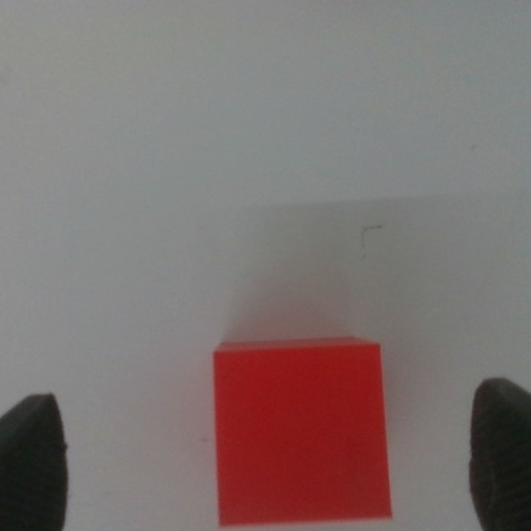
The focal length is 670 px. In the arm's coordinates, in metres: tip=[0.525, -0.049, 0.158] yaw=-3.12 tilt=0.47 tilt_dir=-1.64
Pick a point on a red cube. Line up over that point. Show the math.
Red cube: at (300, 432)
Where the gripper would land: (257, 400)
Offset right in the picture ~ 0.012 m
Offset up in the picture ~ -0.009 m
Picture right, in the arm's axes = (cos(yaw), sin(yaw)) = (cos(-3.12), sin(-3.12)) = (-1.000, -0.022)
Picture up, in the arm's axes = (-sin(yaw), cos(yaw)) = (0.022, -1.000)
Move = offset right * picture right + offset up * picture up = 0.012 * (-1.000, -0.022) + (-0.009) * (0.022, -1.000) = (-0.012, 0.009) m
Target = tip + move = (0.525, -0.049) + (-0.012, 0.009) = (0.513, -0.040) m
Distance to move = sqrt((-0.012)**2 + 0.009**2) = 0.015 m
Lined up to begin with (within 0.02 m)? 0.015 < 0.02, so yes
